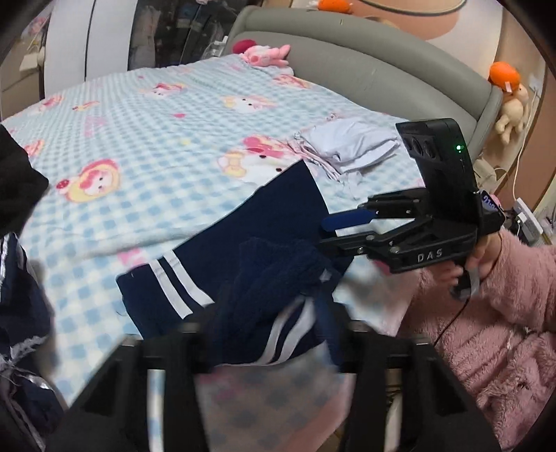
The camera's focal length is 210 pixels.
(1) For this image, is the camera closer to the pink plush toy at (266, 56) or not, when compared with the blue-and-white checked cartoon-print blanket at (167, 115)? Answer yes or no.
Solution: No.
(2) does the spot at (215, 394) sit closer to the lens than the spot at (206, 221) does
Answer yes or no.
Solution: Yes.
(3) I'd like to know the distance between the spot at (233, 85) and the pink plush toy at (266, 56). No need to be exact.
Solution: Approx. 269 mm.
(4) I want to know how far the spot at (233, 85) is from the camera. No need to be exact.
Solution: Approx. 617 mm.
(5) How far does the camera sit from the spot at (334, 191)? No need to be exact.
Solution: Approx. 354 mm.
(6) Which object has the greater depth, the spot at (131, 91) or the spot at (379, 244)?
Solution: The spot at (131, 91).
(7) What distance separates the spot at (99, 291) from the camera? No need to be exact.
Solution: Approx. 147 mm.
